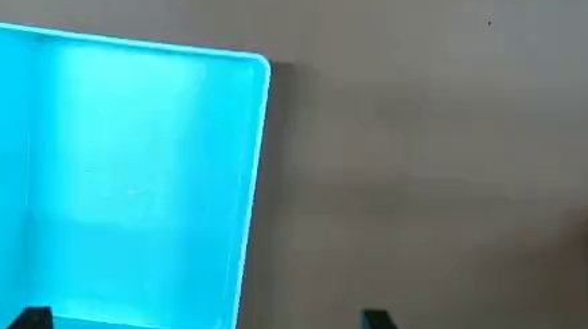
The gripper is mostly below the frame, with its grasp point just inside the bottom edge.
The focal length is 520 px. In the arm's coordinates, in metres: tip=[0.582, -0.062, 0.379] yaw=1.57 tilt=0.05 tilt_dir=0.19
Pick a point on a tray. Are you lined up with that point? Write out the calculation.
Tray: pixel (116, 181)
Going straight down, the gripper lands at: (232, 134)
Gap right in the picture ≈ -0.120 m
Gap up in the picture ≈ -0.050 m
Picture right, in the arm's axes = (cos(yaw), sin(yaw)) = (cos(1.57), sin(1.57)) = (0.001, 1.000)
Picture up, in the arm's axes = (-sin(yaw), cos(yaw)) = (-1.000, 0.001)
Move = gap right * picture right + gap up * picture up = -0.120 * (0.001, 1.000) + (-0.050) * (-1.000, 0.001) = (0.050, -0.120) m
New position = tip + move = (0.582, -0.062) + (0.050, -0.120) = (0.632, -0.182) m
Distance to move = sqrt(0.050^2 + (-0.120)^2) = 0.130 m
Lined up (within 0.02 m)? 0.130 >= 0.02, so no
